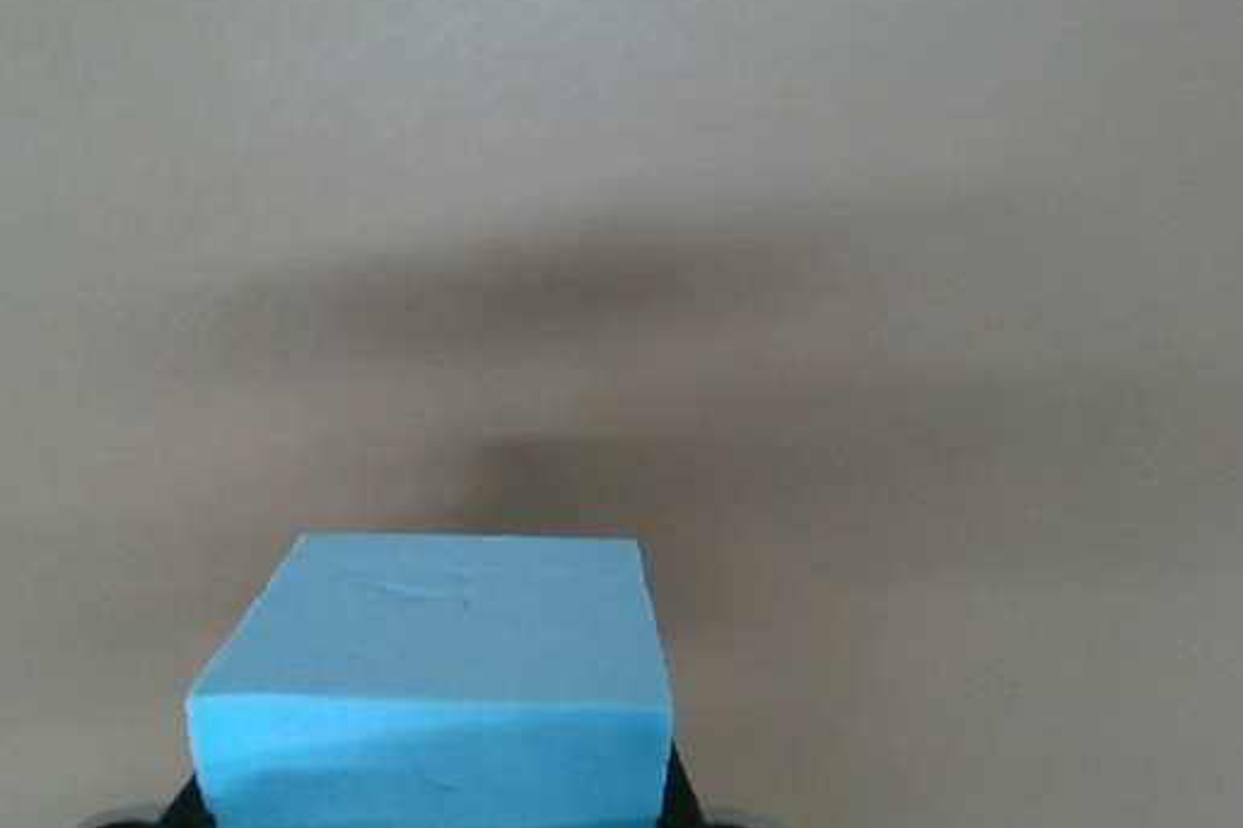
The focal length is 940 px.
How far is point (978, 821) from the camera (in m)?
0.304
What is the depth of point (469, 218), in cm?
25.1
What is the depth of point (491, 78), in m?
0.240
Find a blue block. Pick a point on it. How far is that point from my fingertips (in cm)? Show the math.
Where the fingertips would meet: at (450, 752), depth ≈ 16.4 cm
Blue block: at (435, 715), depth ≈ 11.5 cm
Forward = object depth - fingertip depth = 11.5 - 16.4 = -4.9 cm
Right of the fingertips ≈ 0.1 cm
Down from the fingertips ≈ -2.3 cm
Straight-line distance = √(forward² + right² + down²) = √((-4.9)² + 0.1² + (-2.3)²) = 5.4 cm
